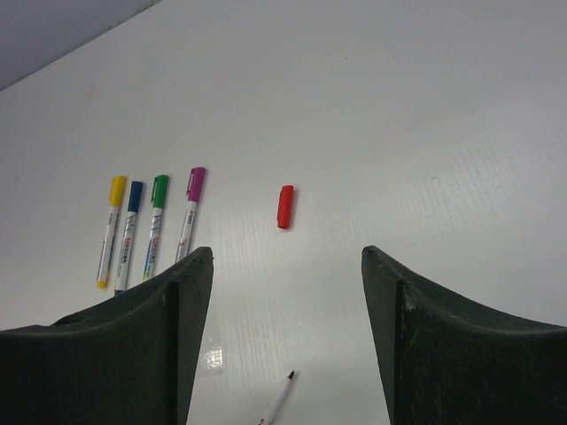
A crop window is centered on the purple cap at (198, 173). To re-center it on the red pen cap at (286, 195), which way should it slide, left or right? Right.
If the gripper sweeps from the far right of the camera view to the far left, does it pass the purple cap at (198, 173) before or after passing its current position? After.
